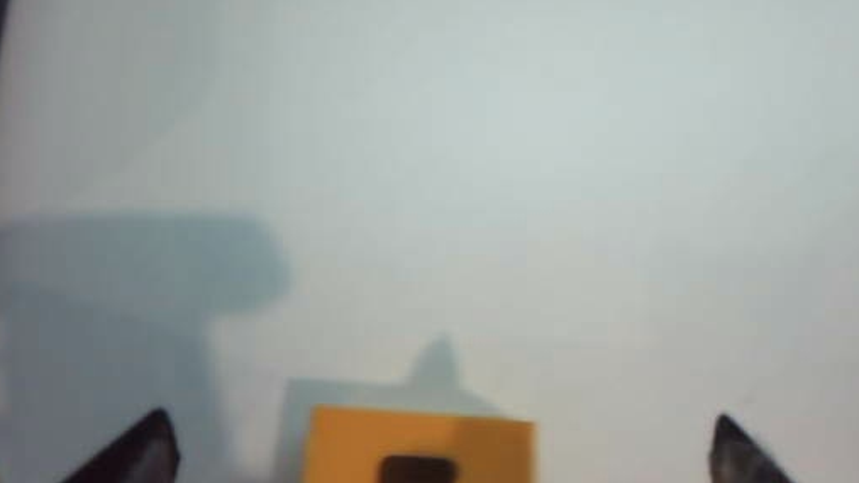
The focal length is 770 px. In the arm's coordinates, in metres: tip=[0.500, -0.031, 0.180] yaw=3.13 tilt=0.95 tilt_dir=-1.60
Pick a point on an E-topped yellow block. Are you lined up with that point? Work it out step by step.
E-topped yellow block: at (388, 475)
Going straight down, the gripper lands at: (457, 468)
Gap right in the picture ≈ -0.015 m
Gap up in the picture ≈ -0.001 m
Picture right, in the arm's axes = (cos(yaw), sin(yaw)) = (cos(3.13), sin(3.13)) = (-1.000, 0.012)
Picture up, in the arm's axes = (-sin(yaw), cos(yaw)) = (-0.012, -1.000)
Move = gap right · picture right + gap up · picture up = -0.015 · (-1.000, 0.012) + (-0.001) · (-0.012, -1.000) = (0.015, 0.001) m
Target = tip + move = (0.500, -0.031) + (0.015, 0.001) = (0.515, -0.030) m
Distance to move = √(0.015² + 0.001²) = 0.015 m
Lined up (within 0.02 m)? 0.015 < 0.02, so yes
